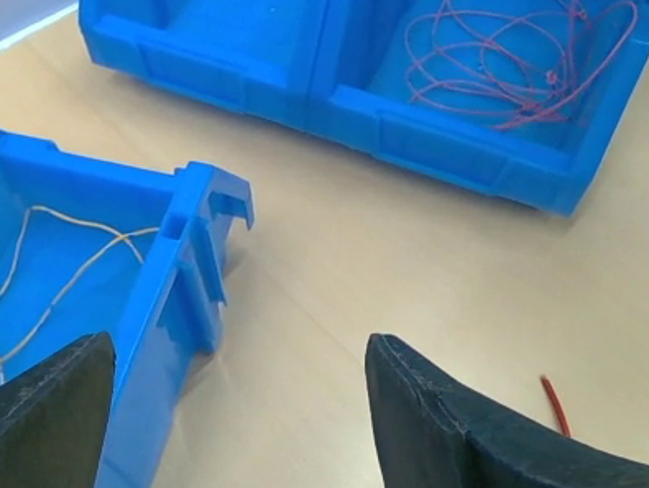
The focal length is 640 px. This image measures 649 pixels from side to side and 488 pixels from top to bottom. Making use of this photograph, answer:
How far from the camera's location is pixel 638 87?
0.439 metres

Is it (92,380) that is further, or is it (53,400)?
(92,380)

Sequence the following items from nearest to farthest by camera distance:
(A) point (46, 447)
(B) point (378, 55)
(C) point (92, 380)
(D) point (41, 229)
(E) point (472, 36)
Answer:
(A) point (46, 447) → (C) point (92, 380) → (D) point (41, 229) → (B) point (378, 55) → (E) point (472, 36)

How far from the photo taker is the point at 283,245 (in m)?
0.368

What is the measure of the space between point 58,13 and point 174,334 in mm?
317

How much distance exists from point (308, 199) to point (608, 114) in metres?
0.162

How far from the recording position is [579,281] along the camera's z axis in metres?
0.362

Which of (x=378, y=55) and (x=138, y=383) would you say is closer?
(x=138, y=383)

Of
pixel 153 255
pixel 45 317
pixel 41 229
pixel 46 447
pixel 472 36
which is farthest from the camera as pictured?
pixel 472 36

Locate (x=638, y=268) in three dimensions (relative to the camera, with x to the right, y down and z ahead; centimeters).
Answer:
(17.1, 1.4, 36.7)

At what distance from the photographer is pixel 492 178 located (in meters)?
0.346

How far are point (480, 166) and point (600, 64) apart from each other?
9.7 cm

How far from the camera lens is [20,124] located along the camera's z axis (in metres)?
0.412

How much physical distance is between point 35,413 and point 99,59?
0.351 m

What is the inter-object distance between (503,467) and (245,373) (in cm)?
26.4

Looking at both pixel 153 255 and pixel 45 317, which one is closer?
pixel 153 255

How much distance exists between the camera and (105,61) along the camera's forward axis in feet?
1.308

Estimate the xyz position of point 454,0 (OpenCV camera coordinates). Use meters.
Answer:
(0.091, -0.172, 0.475)

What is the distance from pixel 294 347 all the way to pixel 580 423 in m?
0.145

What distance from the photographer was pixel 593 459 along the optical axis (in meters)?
0.079

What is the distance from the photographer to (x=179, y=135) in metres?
0.409

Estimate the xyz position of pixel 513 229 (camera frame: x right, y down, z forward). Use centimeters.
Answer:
(10.7, -0.8, 37.9)

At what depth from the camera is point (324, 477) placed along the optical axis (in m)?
0.301
